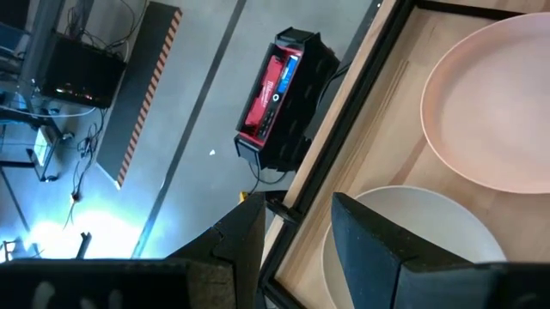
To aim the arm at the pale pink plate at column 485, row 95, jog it 229 millimeters right and 14 millimeters up.
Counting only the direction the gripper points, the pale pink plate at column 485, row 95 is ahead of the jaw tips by 226 millimeters.
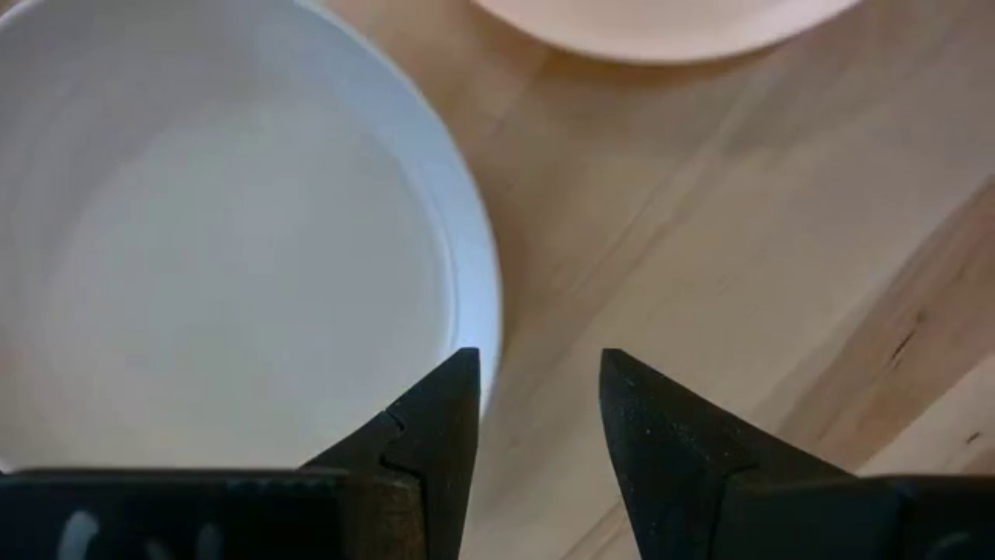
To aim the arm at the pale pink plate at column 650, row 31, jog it 37 millimeters right and 77 millimeters up.
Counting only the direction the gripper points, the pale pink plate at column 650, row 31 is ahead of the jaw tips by 81 millimeters.
